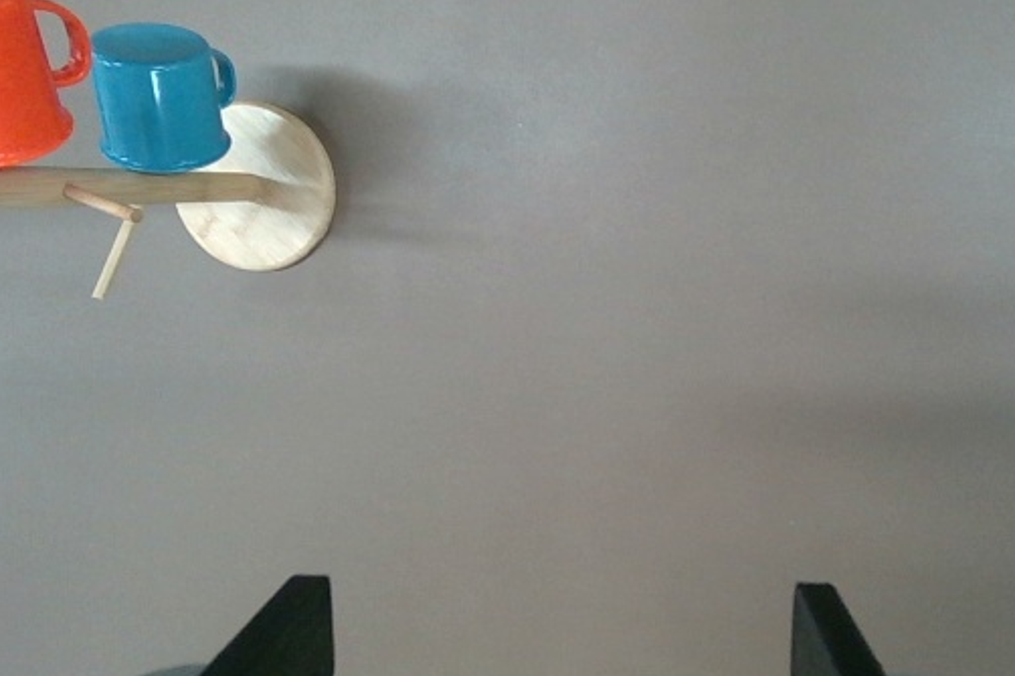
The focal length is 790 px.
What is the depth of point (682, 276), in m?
0.603
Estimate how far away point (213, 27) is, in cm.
60.3
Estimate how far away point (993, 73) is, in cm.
55.7
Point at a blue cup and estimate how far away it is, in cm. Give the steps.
Position in the image: (164, 88)
Edges: (164, 25), (164, 173)
Size in pixels = 173 − 25 = 148 px
Physical size ≈ 9.0 cm
Distance from the camera = focal length × physical size ÷ size in pixels = 790 × 9.0 ÷ 148 = 48.0 cm
